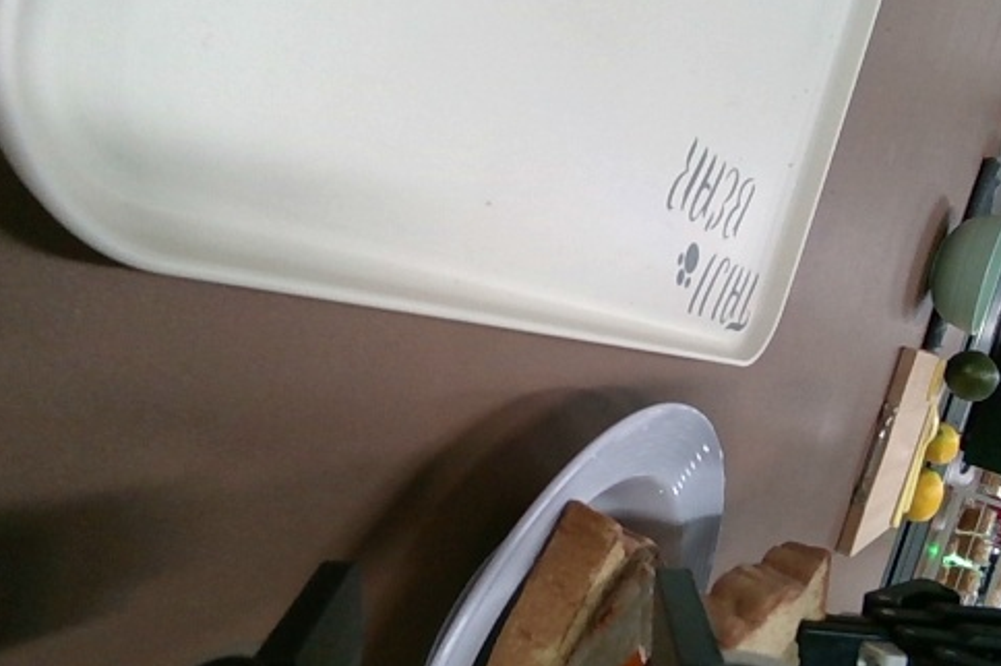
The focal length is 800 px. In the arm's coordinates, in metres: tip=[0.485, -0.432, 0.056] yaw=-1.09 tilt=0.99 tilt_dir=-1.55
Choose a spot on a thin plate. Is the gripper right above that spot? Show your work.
Thin plate: at (478, 71)
Where the gripper would land: (303, 511)
Error right in the picture: about 0.071 m
Error up in the picture: about 0.096 m
Picture right, in the arm's axes = (cos(yaw), sin(yaw)) = (cos(-1.09), sin(-1.09)) = (0.462, -0.887)
Picture up, in the arm's axes = (-sin(yaw), cos(yaw)) = (0.887, 0.462)
Move = error right * picture right + error up * picture up = 0.071 * (0.462, -0.887) + 0.096 * (0.887, 0.462) = (0.118, -0.019) m
Target = tip + move = (0.485, -0.432) + (0.118, -0.019) = (0.603, -0.451) m
Distance to move = sqrt(0.118^2 + (-0.019)^2) = 0.120 m
Lined up (within 0.02 m)? 0.120 >= 0.02, so no
